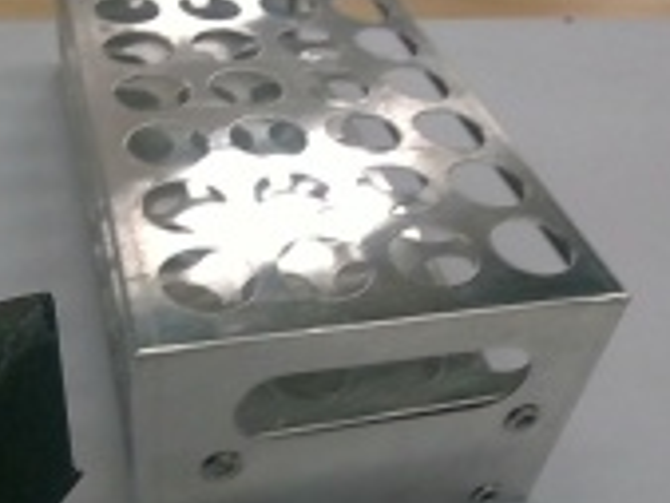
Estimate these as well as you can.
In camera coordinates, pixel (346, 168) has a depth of 20.0 cm.
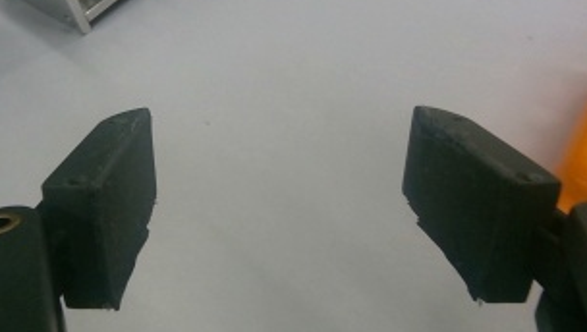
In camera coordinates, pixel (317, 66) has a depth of 24.9 cm.
